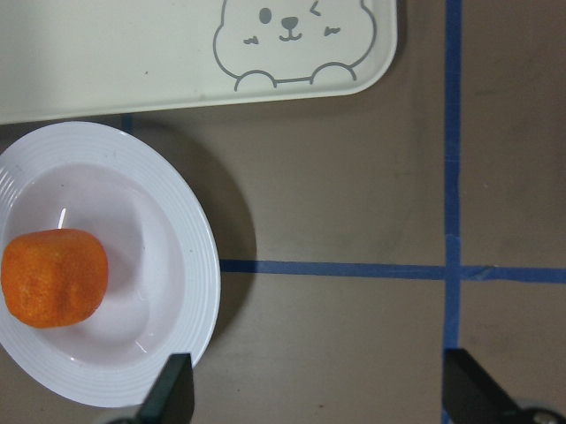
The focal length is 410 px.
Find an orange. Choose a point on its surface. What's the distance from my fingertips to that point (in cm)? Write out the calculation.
Where the fingertips would meet: at (315, 359), depth ≈ 16.0 cm
Orange: at (54, 268), depth ≈ 28.0 cm
Ahead = object depth - fingertip depth = 28.0 - 16.0 = 12.0 cm
Right of the fingertips ≈ -16.9 cm
Down from the fingertips ≈ -1.9 cm
Straight-line distance = √(ahead² + right² + down²) = √(12.0² + (-16.9)² + (-1.9)²) = 20.8 cm
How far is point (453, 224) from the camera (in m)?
0.279
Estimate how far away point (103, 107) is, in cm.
32.6
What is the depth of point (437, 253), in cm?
28.4
